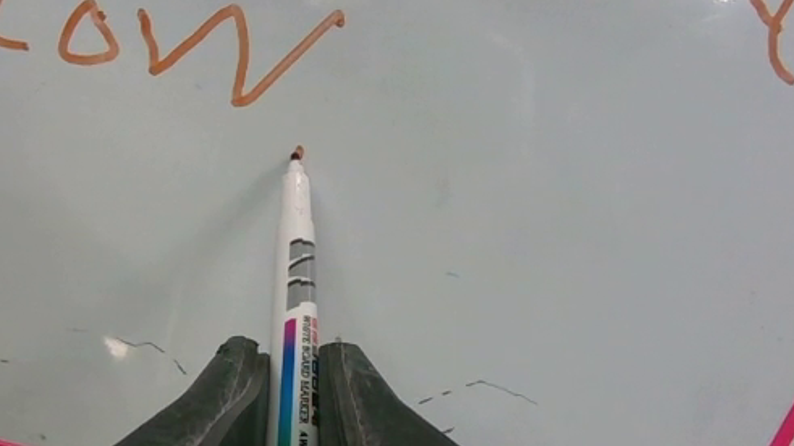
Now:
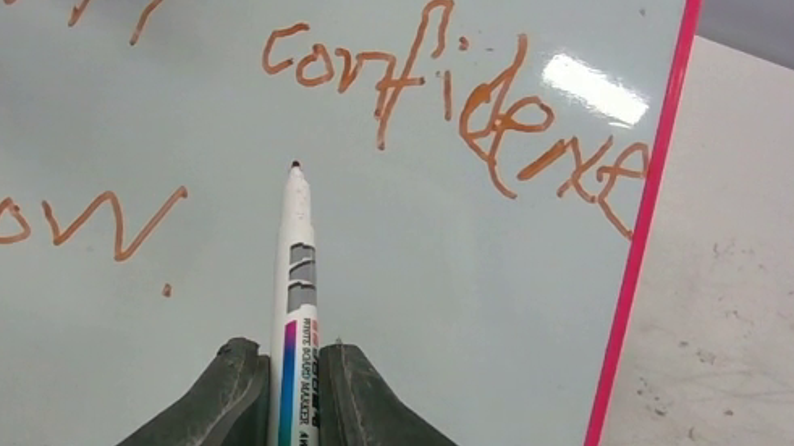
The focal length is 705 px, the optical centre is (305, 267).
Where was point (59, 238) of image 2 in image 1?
[157, 65]
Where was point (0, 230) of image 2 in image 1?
[77, 44]
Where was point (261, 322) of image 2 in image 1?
[416, 212]
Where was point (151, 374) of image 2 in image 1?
[260, 263]
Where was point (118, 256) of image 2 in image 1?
[237, 99]
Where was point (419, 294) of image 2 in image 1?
[632, 201]
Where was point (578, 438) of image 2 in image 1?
[792, 408]
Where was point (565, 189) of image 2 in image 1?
out of view
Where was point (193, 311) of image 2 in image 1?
[328, 187]
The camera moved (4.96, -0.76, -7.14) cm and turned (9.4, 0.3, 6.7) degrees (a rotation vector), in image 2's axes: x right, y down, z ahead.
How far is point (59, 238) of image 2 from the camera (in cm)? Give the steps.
In image 1: (157, 65)
Lens distortion: small
Corrected for the turn = (157, 65) rotated by (-9.4, -0.3, -6.7) degrees = (142, 203)
Disparity in x = 142 - 59 = 83 px
Pixels from centre = 142 - 305 = -163 px
Depth = (focal length * move right - pixels from centre * move ahead) / disparity = (705 * 4.96 - (-163) * (-7.14)) / 83 = (3496.8 - 1163.82) / 83 = 2332.98 / 83 = 28.1 cm
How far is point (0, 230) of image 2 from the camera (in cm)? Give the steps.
In image 1: (77, 44)
Lens distortion: small
Corrected for the turn = (77, 44) rotated by (-9.4, -0.3, -6.7) degrees = (64, 192)
Disparity in x = 64 - 0 = 64 px
Pixels from centre = 64 - 305 = -241 px
Depth = (focal length * move right - pixels from centre * move ahead) / disparity = (705 * 4.96 - (-241) * (-7.14)) / 64 = (3496.8 - 1720.74) / 64 = 1776.06 / 64 = 27.8 cm
